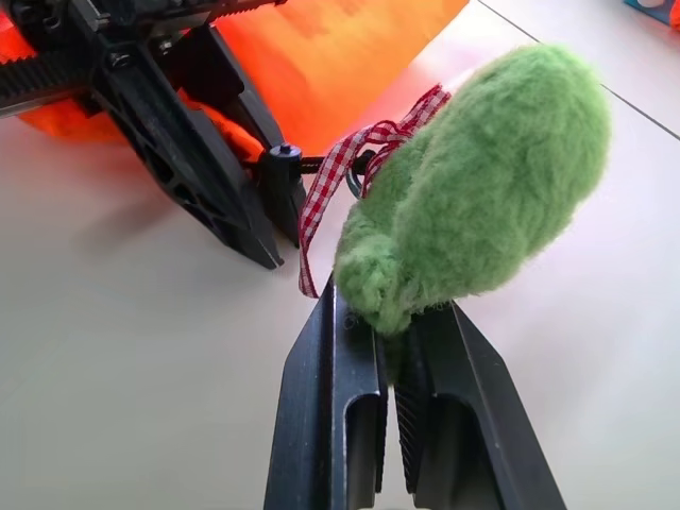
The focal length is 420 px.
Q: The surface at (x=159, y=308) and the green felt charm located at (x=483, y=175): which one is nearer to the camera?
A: Pretty sure it's the green felt charm located at (x=483, y=175).
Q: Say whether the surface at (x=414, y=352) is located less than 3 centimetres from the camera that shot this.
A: Nope.
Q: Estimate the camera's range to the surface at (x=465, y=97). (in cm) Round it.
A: I'd say 6 centimetres.
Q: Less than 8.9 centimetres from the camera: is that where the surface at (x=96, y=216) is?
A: Nope.
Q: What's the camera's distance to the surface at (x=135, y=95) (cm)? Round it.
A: Roughly 11 centimetres.
